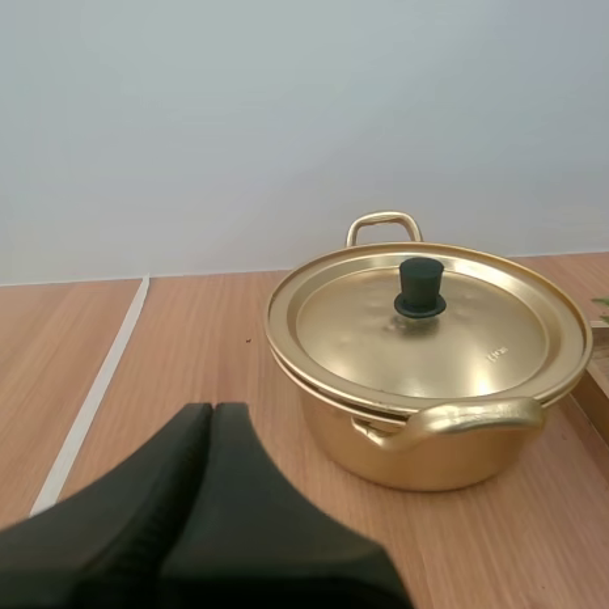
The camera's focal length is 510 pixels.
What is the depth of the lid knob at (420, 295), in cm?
27.2
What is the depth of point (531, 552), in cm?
23.4
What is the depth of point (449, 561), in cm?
23.3
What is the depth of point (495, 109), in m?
0.414
